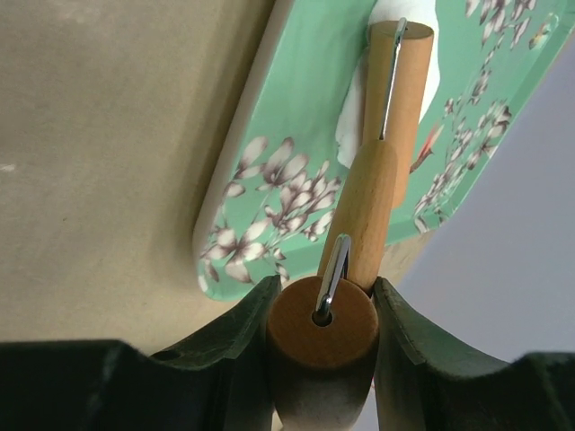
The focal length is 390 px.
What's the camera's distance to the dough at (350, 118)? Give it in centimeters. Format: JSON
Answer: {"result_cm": 22.3}
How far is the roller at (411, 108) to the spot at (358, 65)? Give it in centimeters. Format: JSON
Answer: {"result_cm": 3.5}
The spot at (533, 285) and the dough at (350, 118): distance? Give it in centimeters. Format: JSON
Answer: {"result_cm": 48.3}
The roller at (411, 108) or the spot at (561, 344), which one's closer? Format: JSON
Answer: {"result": "roller at (411, 108)"}
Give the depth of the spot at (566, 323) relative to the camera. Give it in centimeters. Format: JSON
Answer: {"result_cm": 50.9}
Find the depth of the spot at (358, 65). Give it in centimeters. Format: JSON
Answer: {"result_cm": 20.3}
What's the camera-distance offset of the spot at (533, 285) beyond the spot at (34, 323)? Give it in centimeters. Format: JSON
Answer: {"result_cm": 37.8}
